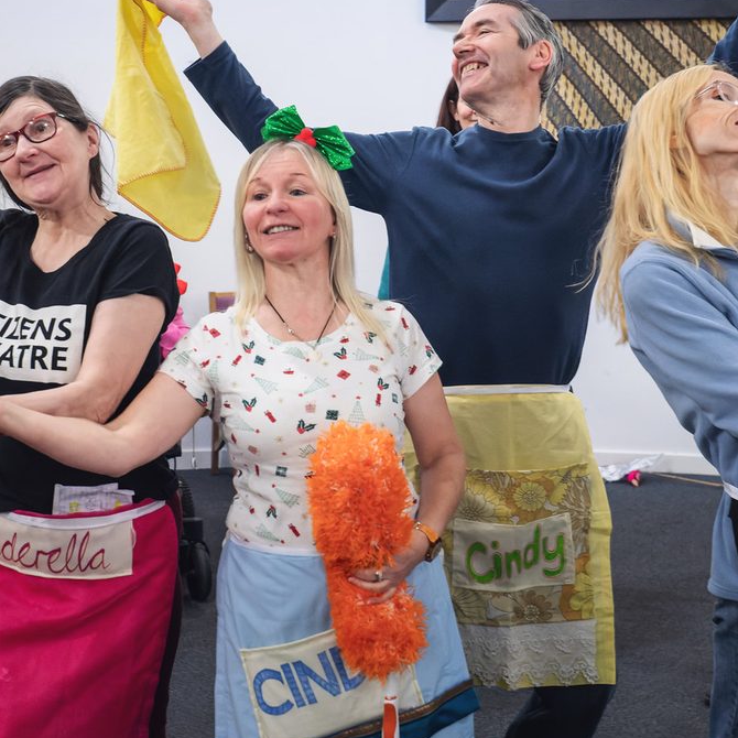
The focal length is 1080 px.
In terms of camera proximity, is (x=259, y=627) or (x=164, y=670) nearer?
(x=259, y=627)

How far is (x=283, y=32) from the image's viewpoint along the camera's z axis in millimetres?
5751

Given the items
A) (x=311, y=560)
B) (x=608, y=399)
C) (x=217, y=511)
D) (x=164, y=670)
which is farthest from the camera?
(x=608, y=399)

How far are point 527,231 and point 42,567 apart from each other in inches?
39.1

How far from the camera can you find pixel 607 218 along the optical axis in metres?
1.98

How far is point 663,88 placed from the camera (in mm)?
1608

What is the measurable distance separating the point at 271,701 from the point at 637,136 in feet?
3.21

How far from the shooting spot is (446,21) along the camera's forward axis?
5.67m

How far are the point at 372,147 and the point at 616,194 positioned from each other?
1.68ft

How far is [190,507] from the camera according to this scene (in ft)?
13.0

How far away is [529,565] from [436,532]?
0.43 metres

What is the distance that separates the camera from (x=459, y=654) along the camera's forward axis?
1630 mm

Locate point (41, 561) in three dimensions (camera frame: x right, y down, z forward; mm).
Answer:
(-519, 304, 1725)

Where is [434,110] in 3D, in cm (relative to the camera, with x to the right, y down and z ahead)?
(35, -140, 584)

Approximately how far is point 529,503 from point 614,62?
4150 millimetres

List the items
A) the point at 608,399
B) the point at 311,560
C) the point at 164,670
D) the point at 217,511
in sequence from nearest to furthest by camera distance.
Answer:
the point at 311,560 < the point at 164,670 < the point at 217,511 < the point at 608,399

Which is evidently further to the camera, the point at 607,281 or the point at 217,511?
the point at 217,511

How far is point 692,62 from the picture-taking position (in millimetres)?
5387

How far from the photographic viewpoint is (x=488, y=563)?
6.42 feet

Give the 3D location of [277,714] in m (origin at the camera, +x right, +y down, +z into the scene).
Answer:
(-0.13, 0.48, 1.52)

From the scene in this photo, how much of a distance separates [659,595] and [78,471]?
8.59 ft

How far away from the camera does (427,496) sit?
1660 mm

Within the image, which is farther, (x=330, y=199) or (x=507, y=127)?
(x=507, y=127)
